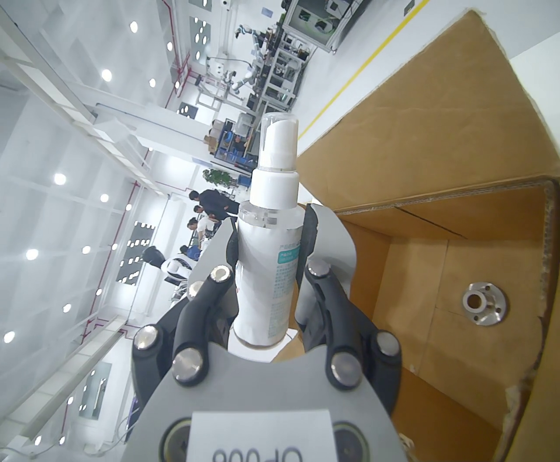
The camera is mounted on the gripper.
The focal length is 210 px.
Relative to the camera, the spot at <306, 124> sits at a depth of 3.38 m.
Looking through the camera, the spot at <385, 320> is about 0.39 m away.
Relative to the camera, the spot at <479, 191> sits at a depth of 0.16 m.
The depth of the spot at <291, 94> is 4.48 m.
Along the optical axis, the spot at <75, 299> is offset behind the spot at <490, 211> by 5.09 m.
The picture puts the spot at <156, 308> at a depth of 6.55 m.
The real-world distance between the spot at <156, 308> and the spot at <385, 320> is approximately 7.69 m.
